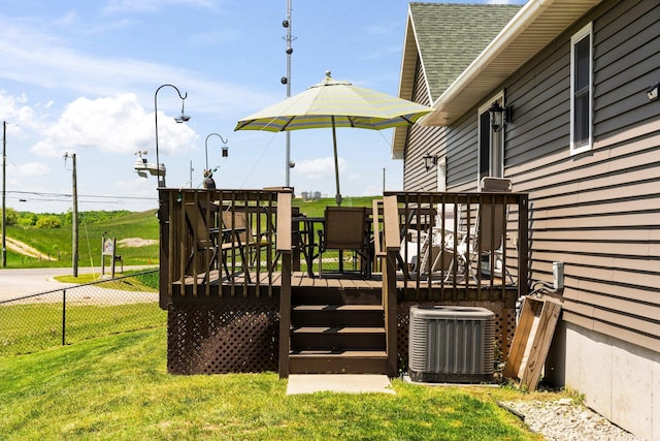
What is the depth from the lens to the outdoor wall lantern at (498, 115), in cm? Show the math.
Edge pixels: (496, 101), (496, 131)
Real size across the view ≈ 36.9 cm
Size in pixels = 131 - 101 = 30 px
Focal length ≈ 650 px
Depth = focal length * real size / size in pixels = 650 * 36.9 / 30 = 799.5 cm
